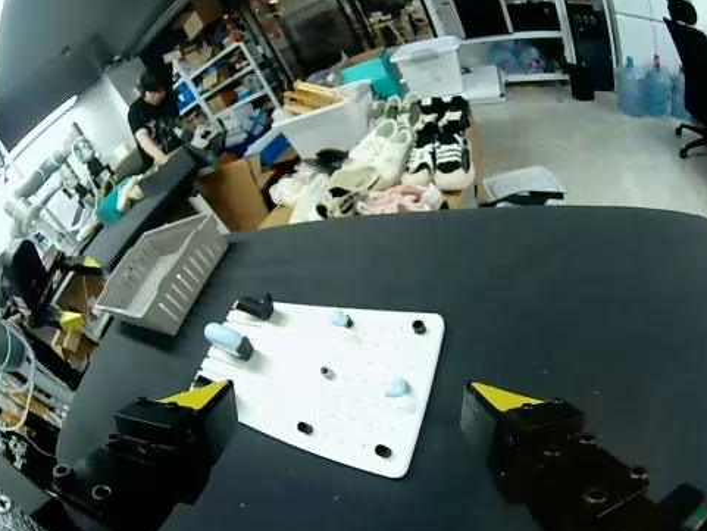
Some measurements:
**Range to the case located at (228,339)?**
approx. 323 mm

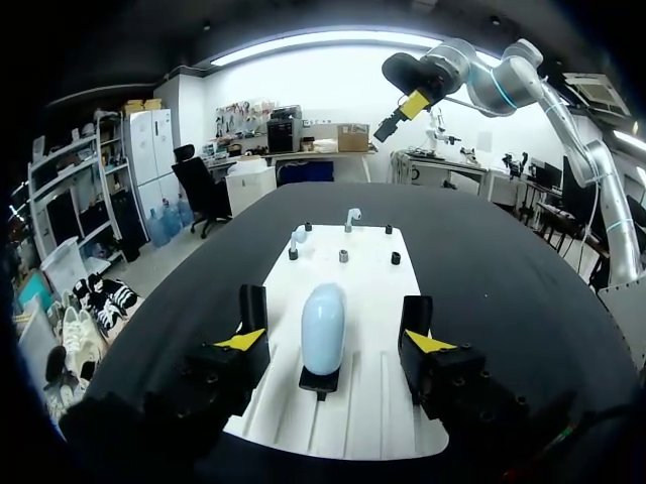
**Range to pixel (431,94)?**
approx. 207 mm

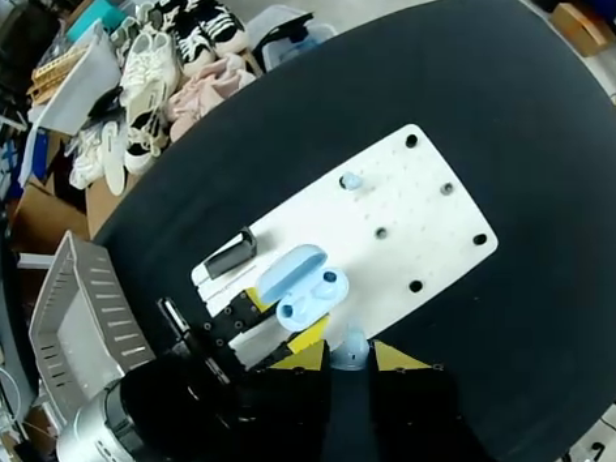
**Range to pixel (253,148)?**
approx. 305 mm

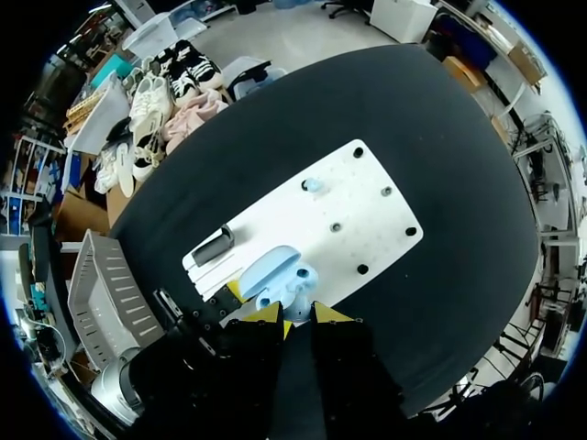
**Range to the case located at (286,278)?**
approx. 118 mm

